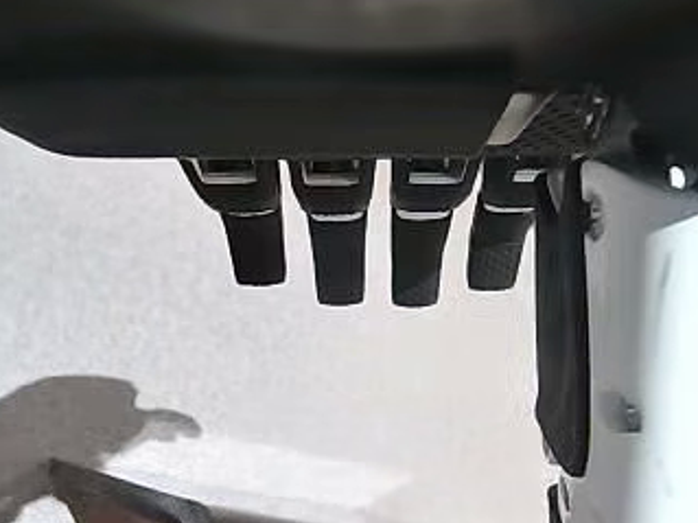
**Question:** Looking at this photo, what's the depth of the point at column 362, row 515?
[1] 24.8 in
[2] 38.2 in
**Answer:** [1] 24.8 in

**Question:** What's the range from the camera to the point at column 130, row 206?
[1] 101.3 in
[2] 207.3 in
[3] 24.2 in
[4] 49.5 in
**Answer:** [3] 24.2 in

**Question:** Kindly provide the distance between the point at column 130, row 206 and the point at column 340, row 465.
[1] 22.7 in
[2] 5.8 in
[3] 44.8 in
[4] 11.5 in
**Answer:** [4] 11.5 in

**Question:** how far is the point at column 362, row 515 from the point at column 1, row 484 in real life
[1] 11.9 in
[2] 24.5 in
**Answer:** [1] 11.9 in

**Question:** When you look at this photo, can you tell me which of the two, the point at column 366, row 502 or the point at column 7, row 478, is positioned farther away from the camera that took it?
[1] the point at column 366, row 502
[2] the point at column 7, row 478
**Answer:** [1] the point at column 366, row 502

